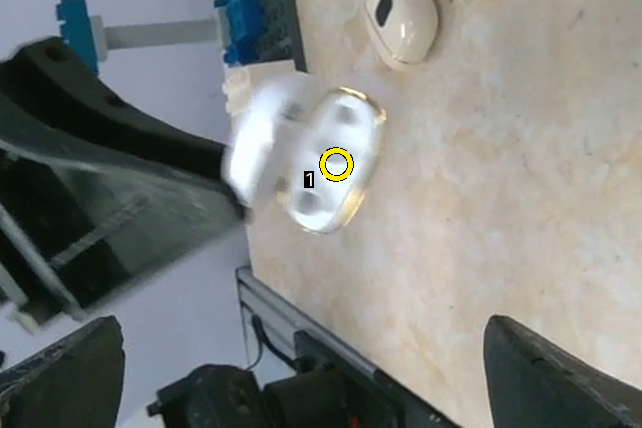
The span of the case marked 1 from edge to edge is 1.8 in.
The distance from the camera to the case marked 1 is 8.3 in.
